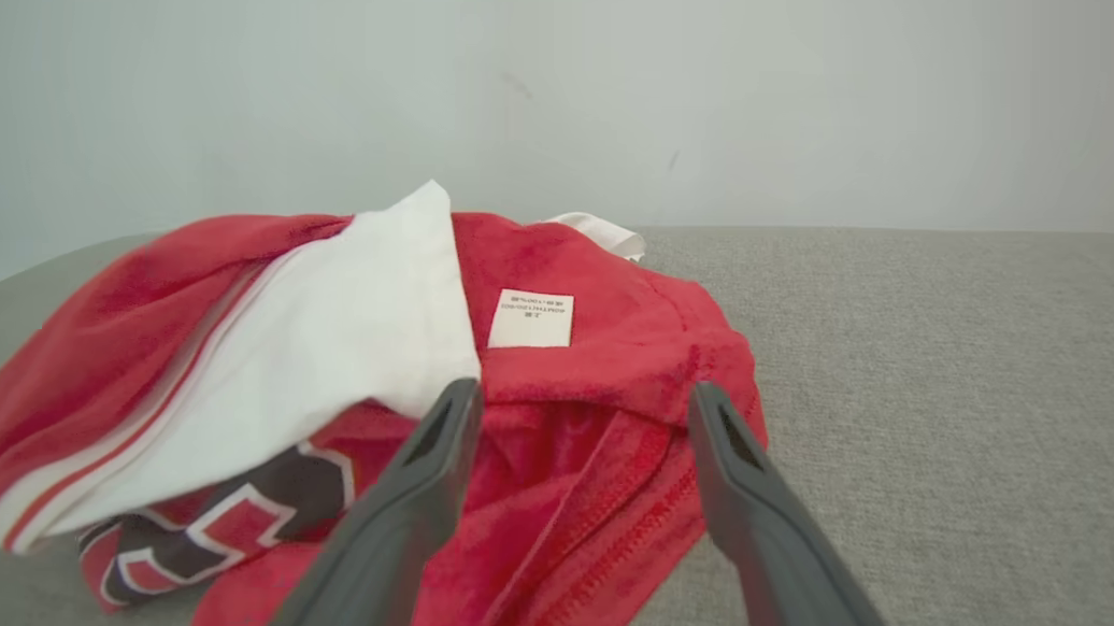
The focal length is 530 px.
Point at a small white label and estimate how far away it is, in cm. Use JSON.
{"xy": [532, 322], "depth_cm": 16.9}
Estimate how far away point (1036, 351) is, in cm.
20.0
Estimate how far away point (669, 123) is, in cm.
50.3
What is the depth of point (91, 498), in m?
0.123
